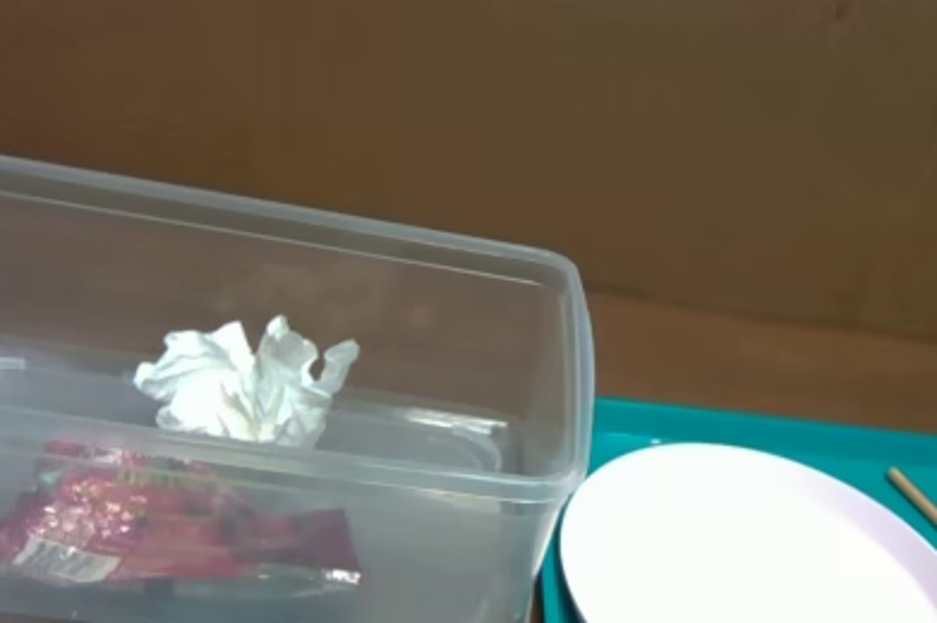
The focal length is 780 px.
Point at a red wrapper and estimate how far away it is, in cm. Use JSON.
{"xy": [128, 516], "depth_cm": 24.7}
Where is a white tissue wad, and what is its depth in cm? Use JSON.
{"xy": [240, 394], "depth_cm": 32.9}
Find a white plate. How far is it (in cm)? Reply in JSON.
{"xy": [777, 609], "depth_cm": 33.9}
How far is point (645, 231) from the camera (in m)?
0.600
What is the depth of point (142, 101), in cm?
54.0
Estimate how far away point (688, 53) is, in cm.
53.7
